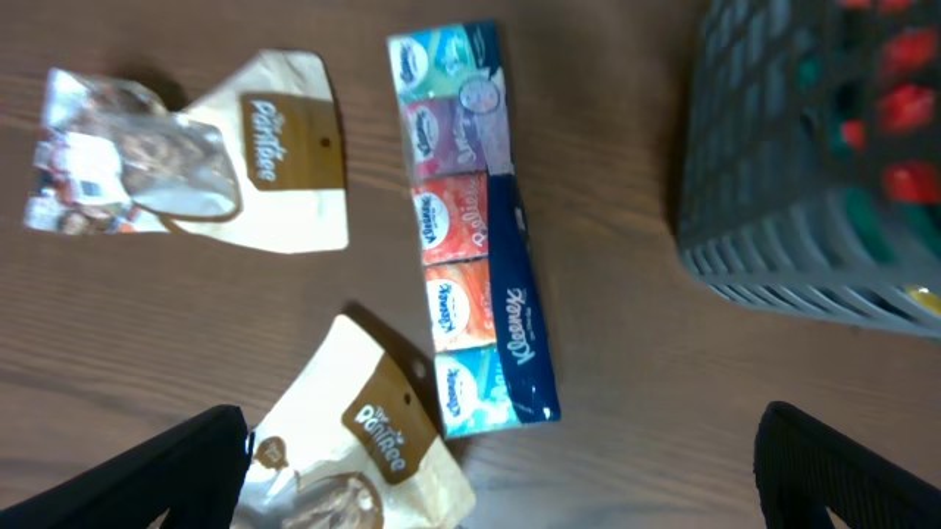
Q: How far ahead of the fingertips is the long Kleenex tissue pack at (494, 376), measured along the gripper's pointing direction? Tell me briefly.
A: Estimated 6.2 inches.
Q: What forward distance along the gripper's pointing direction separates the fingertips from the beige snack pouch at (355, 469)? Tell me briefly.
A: 6.0 inches.
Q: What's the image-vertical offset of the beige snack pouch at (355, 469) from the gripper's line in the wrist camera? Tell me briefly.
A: 7.4 inches down in the tool frame.
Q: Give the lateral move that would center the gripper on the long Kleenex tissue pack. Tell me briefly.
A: About 0.5 inches to the right, I think.
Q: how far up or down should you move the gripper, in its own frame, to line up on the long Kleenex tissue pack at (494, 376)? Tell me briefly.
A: Move the gripper 4.5 inches down.
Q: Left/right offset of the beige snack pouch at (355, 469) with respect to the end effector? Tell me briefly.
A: About 3.1 inches to the left, I think.
